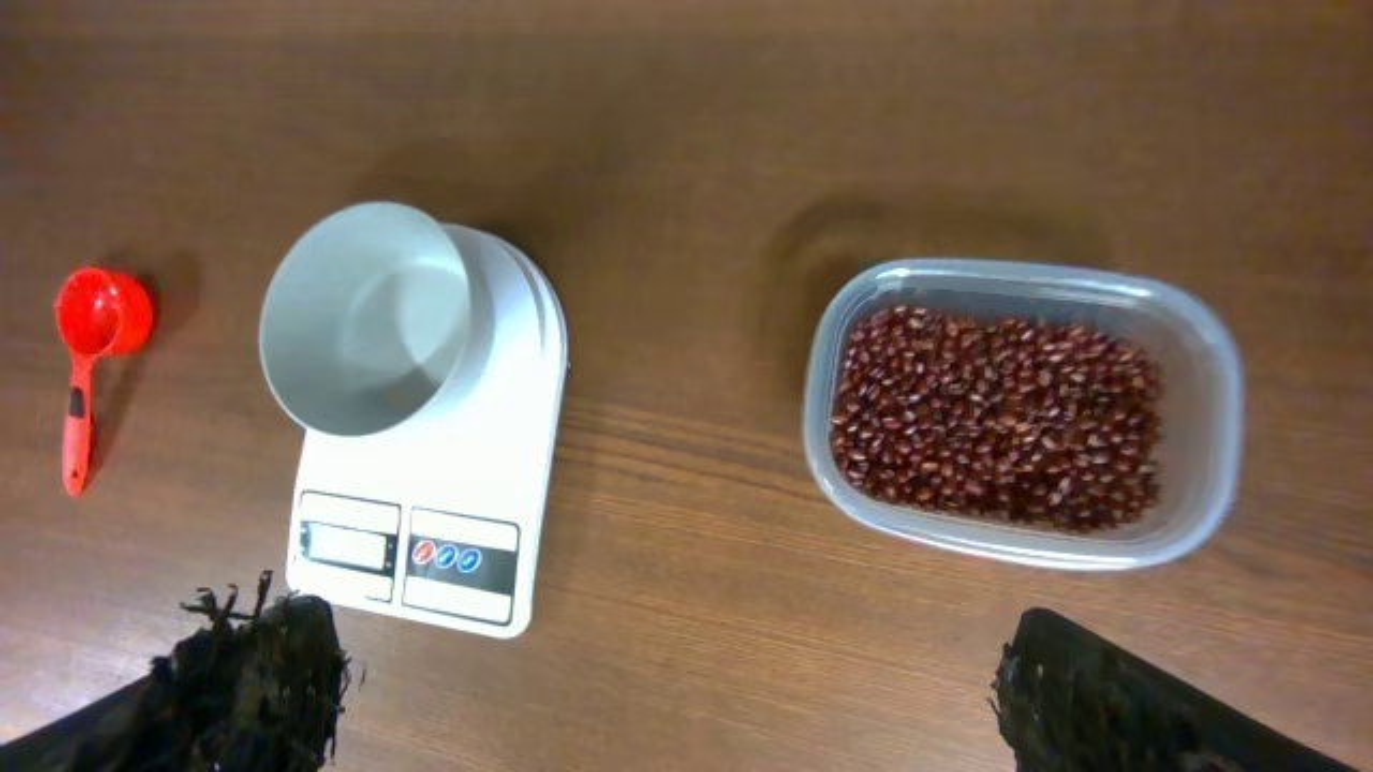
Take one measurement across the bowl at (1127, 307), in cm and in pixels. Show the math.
Real size ~ 12.1 cm
Edge pixels: (1007, 560), (1040, 264)
Size in the image = sqrt((1040 - 1007)**2 + (560 - 264)**2) = 298 px
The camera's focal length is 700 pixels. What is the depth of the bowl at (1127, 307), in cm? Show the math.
Depth = focal length * real size / size in the image = 700 * 12.1 / 298 = 28.4 cm
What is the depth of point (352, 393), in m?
0.38
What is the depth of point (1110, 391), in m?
0.30
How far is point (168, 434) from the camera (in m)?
0.46
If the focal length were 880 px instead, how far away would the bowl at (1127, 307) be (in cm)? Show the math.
Depth = focal length * real size / size in the image = 880 * 12.1 / 298 = 35.7 cm
